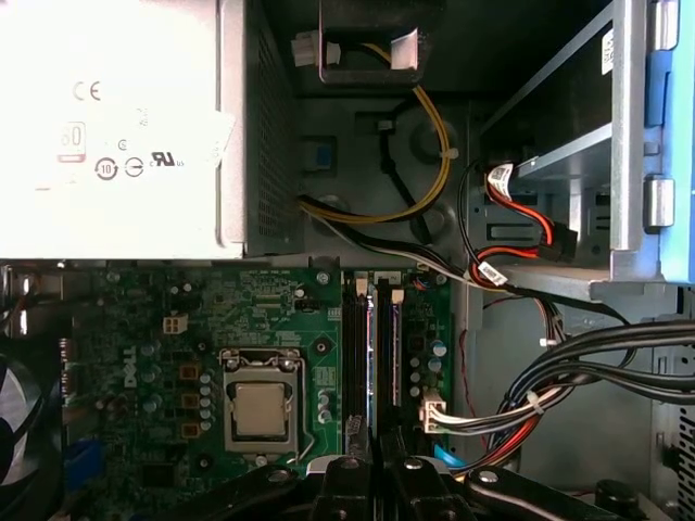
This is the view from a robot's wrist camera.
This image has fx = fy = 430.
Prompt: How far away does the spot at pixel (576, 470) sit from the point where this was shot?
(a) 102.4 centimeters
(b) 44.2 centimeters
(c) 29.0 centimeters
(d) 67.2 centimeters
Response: (c) 29.0 centimeters

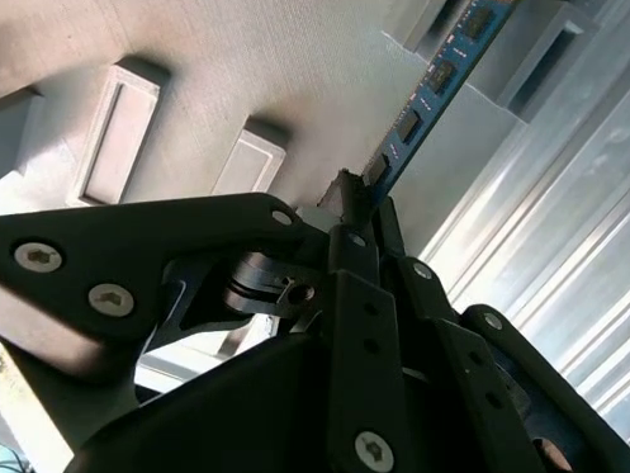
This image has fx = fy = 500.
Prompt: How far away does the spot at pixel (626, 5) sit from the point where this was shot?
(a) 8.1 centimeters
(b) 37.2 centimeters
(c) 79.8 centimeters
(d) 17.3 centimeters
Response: (d) 17.3 centimeters

